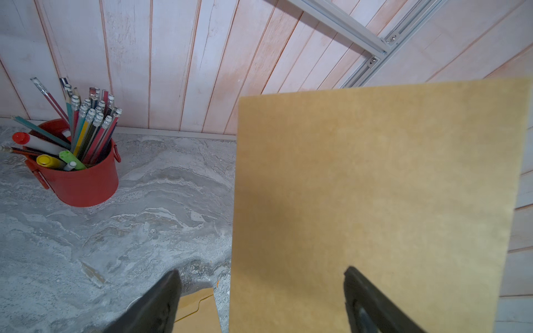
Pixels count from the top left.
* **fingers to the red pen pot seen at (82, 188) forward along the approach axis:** 0.187 m.
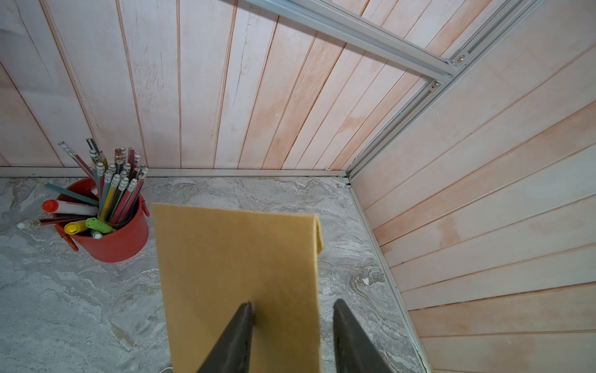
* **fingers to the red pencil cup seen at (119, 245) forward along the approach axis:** 0.186 m.
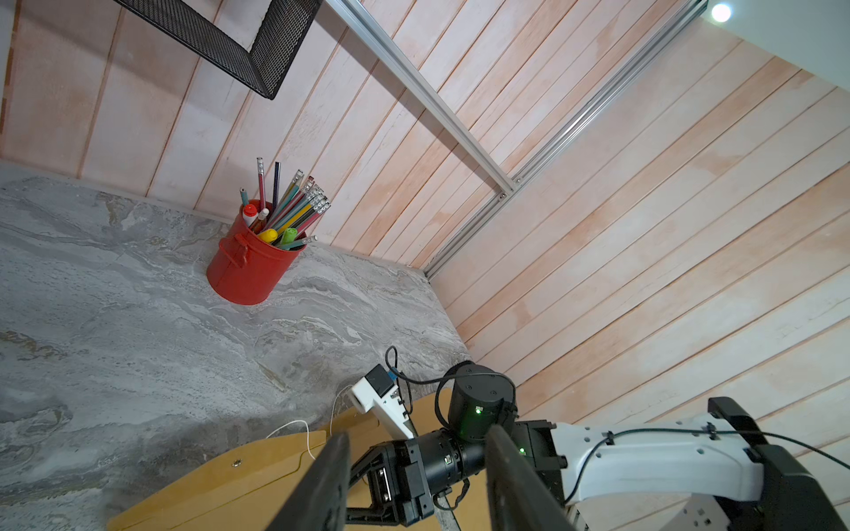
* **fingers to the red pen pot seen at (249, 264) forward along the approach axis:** 0.296 m.
